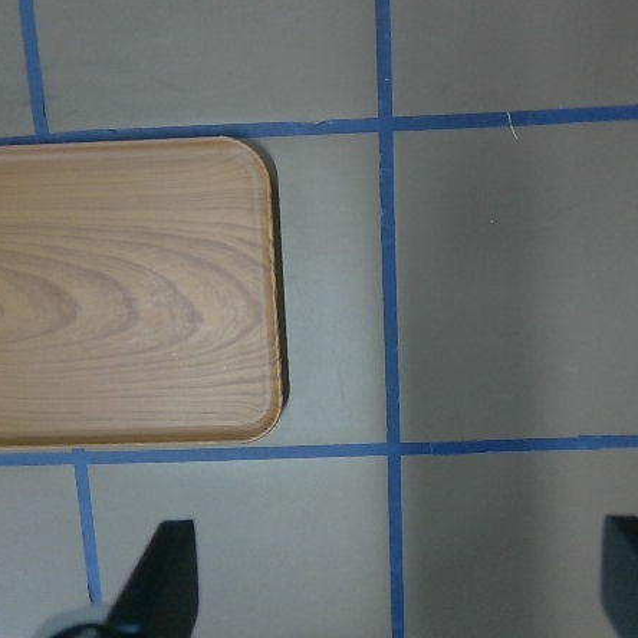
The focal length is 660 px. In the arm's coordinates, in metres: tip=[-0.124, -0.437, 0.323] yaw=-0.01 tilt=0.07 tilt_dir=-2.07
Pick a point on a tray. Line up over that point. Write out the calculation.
Tray: at (78, 293)
Where the gripper would land: (375, 296)
Error right in the picture ≈ -0.220 m
Error up in the picture ≈ 0.003 m
Picture right, in the arm's axes = (cos(yaw), sin(yaw)) = (cos(-0.01), sin(-0.01)) = (1.000, -0.010)
Picture up, in the arm's axes = (-sin(yaw), cos(yaw)) = (0.010, 1.000)
Move = error right × picture right + error up × picture up = -0.220 × (1.000, -0.010) + 0.003 × (0.010, 1.000) = (-0.220, 0.005) m
Goal = tip + move = (-0.124, -0.437) + (-0.220, 0.005) = (-0.344, -0.432) m
Length of the move = √((-0.220)² + 0.005²) = 0.220 m
Lined up before the move (within 0.02 m)? 0.220 ≥ 0.02, so no
